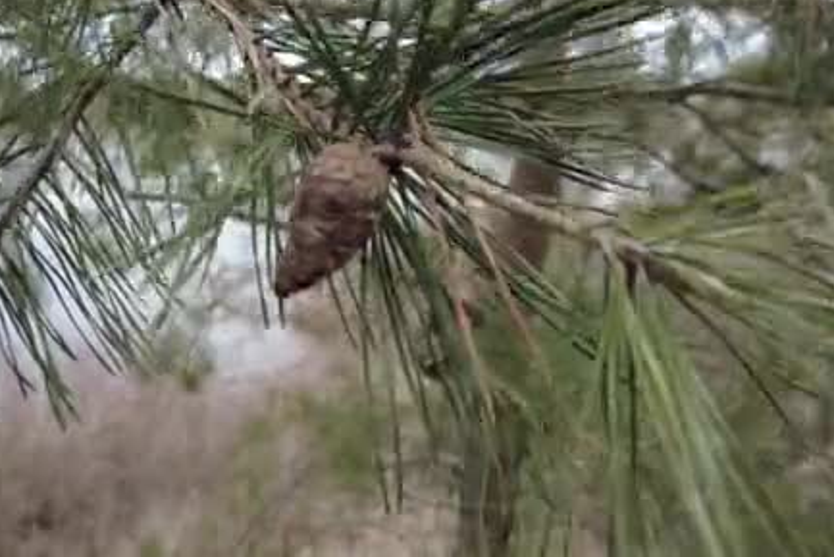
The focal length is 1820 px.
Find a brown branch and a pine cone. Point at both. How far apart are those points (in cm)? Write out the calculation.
Brown branch: pixel (574, 230), depth ≈ 53.5 cm
Pine cone: pixel (332, 214), depth ≈ 56.4 cm
Offset in the image plane ≈ 7.1 cm
Depth offset = 56.4 - 53.5 = 2.9 cm
Total distance = √(offset in the image plane² + depth offset²) = √(7.1² + 2.9²) = 7.7 cm
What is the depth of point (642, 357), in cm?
51.2
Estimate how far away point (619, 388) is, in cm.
53.8
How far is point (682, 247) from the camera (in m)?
0.524
